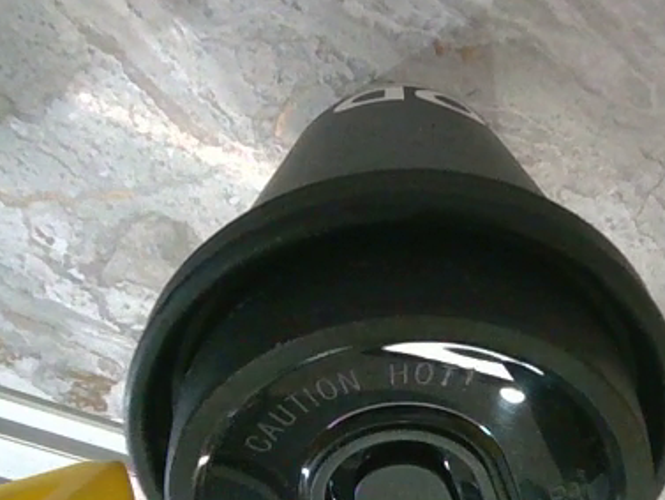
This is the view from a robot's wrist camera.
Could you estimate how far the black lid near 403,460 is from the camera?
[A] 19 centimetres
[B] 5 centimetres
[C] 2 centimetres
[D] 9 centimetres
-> D
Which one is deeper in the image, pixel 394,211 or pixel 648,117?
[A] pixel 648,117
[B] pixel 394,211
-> A
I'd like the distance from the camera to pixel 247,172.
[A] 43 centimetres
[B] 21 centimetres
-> B
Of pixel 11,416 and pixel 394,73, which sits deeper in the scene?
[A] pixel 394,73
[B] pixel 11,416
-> B
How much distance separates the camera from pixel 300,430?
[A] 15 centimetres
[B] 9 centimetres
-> B
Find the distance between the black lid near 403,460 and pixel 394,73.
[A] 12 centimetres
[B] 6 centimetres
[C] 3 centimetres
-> A
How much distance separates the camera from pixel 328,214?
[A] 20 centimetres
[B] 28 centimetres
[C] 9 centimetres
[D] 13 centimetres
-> C
